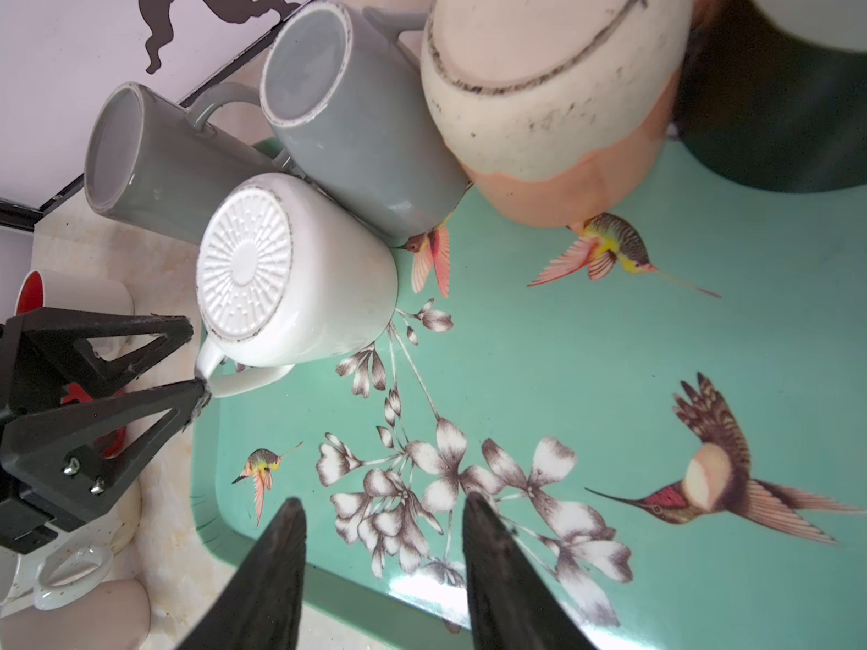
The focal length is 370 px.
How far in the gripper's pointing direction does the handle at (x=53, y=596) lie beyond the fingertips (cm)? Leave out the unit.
9.8
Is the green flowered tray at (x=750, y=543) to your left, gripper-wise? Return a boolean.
false
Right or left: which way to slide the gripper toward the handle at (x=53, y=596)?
left
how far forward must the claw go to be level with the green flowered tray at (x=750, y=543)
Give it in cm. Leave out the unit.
3.1
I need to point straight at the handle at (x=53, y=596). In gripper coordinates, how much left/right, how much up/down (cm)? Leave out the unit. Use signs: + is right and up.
(-25.5, -22.5)
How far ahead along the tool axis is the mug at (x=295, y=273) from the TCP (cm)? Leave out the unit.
10.2
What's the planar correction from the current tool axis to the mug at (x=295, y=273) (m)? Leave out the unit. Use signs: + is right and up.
(-0.043, 0.023)
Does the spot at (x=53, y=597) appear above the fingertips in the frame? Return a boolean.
false
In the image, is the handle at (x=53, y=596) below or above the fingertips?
below
